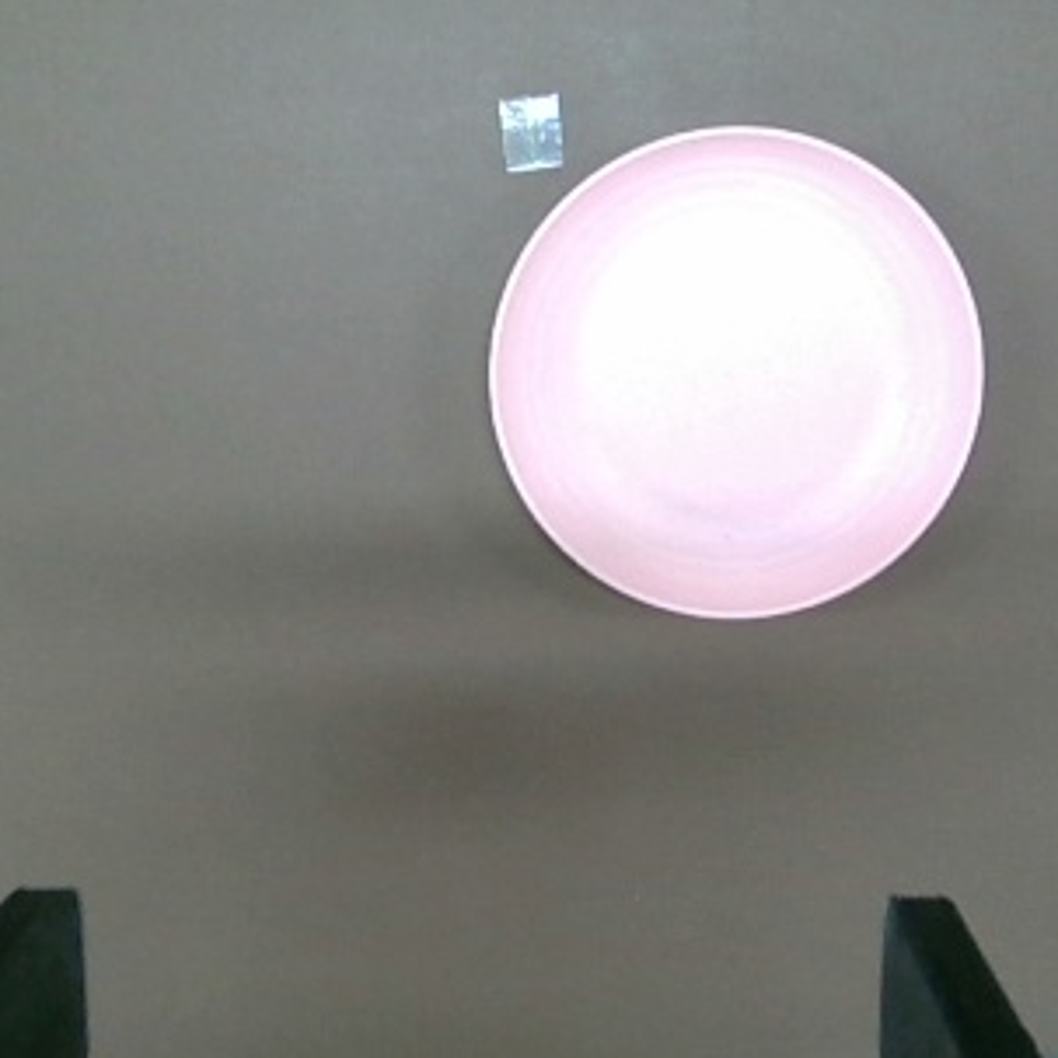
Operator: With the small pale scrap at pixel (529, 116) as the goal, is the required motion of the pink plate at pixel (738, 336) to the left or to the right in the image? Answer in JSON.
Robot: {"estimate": "left"}
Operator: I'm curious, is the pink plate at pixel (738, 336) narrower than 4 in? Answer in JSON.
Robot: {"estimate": false}
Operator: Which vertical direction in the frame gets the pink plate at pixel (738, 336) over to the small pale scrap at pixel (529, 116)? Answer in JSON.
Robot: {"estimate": "up"}
